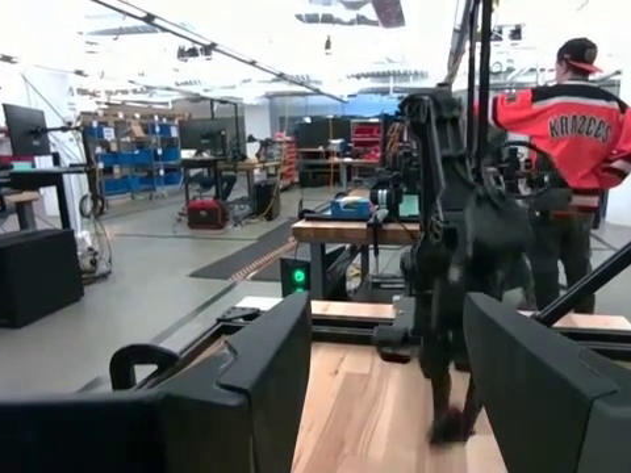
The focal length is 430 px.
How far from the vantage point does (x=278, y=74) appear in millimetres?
5548

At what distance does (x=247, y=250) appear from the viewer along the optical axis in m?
4.588

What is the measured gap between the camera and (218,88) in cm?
582.5

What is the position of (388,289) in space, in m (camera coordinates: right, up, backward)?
(0.445, -0.322, -2.547)

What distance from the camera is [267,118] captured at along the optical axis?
583.6cm

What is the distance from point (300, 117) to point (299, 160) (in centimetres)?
58.5

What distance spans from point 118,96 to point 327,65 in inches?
108.13

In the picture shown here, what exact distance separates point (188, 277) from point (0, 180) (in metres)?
1.561

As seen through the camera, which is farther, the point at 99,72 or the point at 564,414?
the point at 99,72

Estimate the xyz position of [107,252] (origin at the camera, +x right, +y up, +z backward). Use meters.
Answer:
(-1.959, -0.157, -4.243)

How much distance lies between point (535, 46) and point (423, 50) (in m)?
1.314

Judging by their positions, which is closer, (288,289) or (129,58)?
(288,289)

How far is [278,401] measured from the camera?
0.074m

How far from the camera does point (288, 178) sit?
232.05 inches

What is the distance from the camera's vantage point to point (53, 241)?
3232mm

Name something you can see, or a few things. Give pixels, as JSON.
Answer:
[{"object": "red jersey", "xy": [568, 132]}]

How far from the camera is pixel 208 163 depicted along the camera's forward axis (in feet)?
18.912
